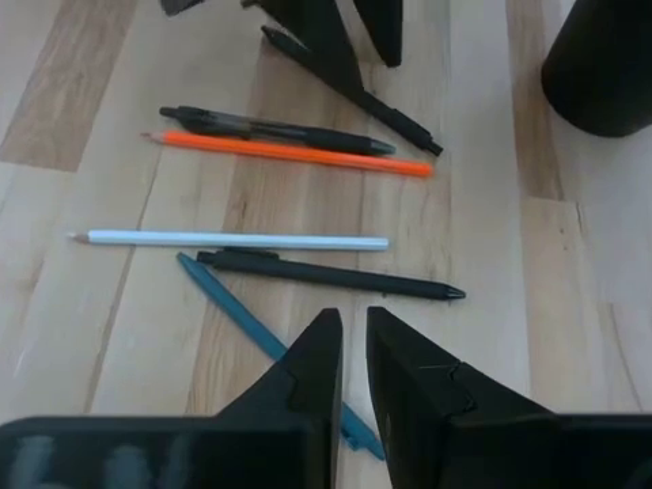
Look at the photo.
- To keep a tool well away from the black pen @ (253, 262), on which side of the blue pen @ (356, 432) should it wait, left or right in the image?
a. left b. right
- b
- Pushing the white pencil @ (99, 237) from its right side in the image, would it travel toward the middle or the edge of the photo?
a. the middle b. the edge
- b
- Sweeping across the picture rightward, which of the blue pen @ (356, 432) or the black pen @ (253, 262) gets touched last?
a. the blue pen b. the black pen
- a
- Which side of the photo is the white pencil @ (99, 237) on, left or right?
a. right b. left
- b
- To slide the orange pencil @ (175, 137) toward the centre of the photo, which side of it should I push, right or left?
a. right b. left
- b
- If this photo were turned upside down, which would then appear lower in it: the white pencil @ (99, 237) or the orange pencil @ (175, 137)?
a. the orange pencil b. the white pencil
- a
